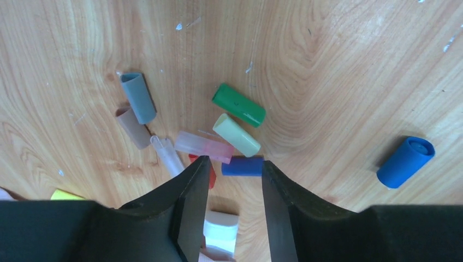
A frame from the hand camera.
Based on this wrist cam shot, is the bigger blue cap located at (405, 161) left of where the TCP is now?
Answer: nope
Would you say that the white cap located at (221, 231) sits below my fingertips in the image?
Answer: yep
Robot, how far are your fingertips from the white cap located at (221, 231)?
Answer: roughly 79 mm
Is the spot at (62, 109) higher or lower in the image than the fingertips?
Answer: higher
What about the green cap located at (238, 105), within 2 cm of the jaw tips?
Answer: nope
